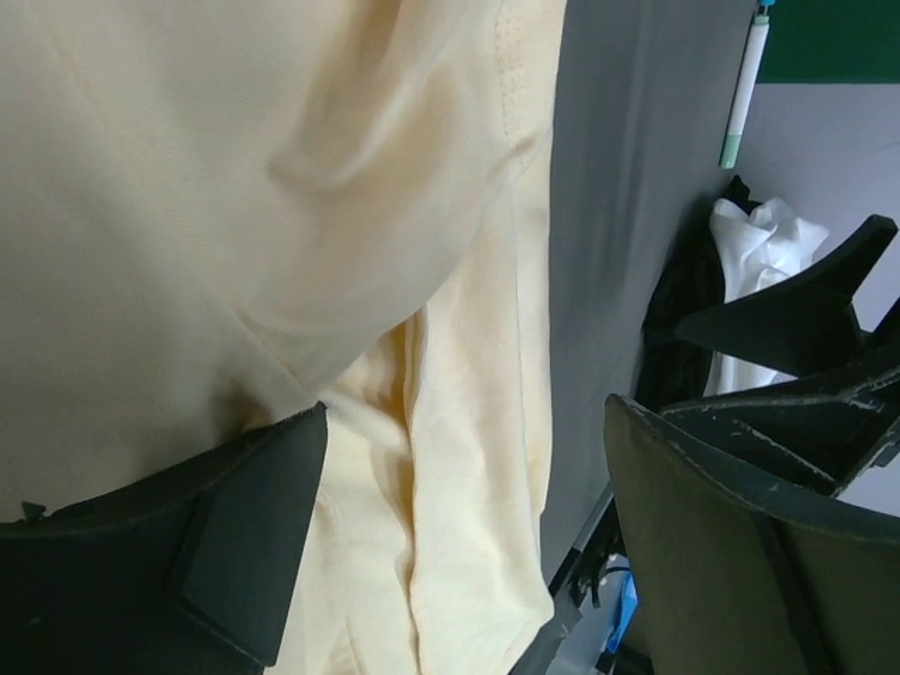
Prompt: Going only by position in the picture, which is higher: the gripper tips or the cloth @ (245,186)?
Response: The cloth @ (245,186).

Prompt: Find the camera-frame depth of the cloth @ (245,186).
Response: About 4.1 inches.

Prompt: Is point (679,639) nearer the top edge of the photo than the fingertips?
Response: No.

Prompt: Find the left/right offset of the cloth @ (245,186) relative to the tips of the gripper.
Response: Left: 1.6 inches.

